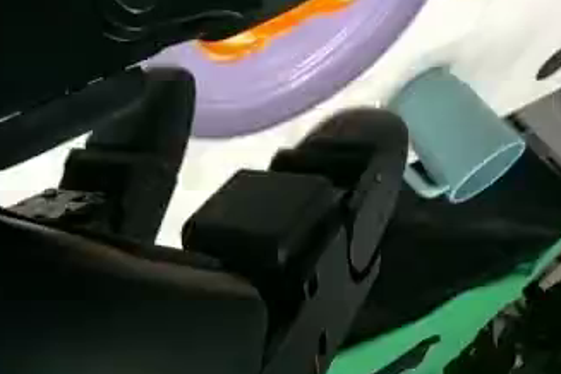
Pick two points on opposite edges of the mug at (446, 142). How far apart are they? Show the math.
Physical size ~ 11.3 cm
Endpoints: (396, 94), (490, 184)
Apparent size = sqrt((490 - 396)**2 + (184 - 94)**2) = 130 px
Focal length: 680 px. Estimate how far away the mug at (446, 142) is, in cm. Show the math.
Distance from the camera = focal length * physical size / apparent size = 680 * 11.3 / 130 = 59.1 cm
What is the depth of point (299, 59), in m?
0.43
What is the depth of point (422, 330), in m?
1.03
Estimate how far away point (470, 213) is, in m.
1.08
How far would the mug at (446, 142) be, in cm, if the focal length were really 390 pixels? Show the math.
Distance from the camera = focal length * physical size / apparent size = 390 * 11.3 / 130 = 33.9 cm
